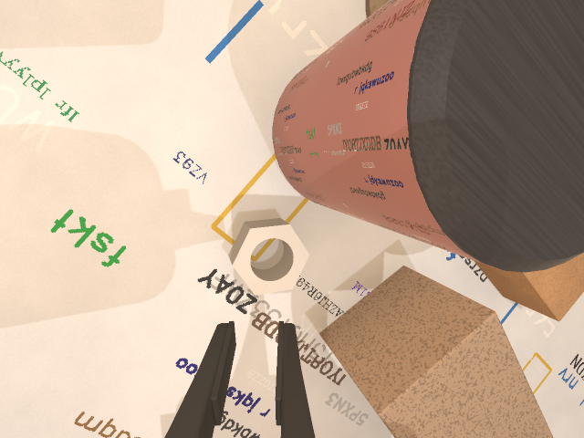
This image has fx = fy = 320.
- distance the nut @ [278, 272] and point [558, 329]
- ~23.7 centimeters
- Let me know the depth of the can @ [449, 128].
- ~5.6 centimeters
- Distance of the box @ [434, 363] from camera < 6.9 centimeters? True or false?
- False
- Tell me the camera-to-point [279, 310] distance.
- ~17.5 centimeters
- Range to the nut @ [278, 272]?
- ~16.0 centimeters
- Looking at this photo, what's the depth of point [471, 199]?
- ~6.0 centimeters
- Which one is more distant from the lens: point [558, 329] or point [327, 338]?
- Point [558, 329]
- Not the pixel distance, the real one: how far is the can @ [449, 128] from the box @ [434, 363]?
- ~11.0 centimeters
